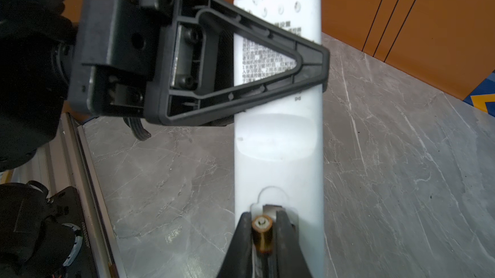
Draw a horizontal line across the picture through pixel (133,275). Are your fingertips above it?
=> Yes.
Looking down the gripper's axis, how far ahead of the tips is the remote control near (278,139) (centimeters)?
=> The remote control near (278,139) is 2.1 centimeters ahead.
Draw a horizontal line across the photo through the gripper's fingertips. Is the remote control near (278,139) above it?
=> Yes.
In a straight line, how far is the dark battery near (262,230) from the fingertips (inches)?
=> About 0.3 inches.
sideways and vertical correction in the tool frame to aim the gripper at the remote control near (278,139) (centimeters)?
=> Move the gripper 0.7 centimeters to the right and 3.1 centimeters up.
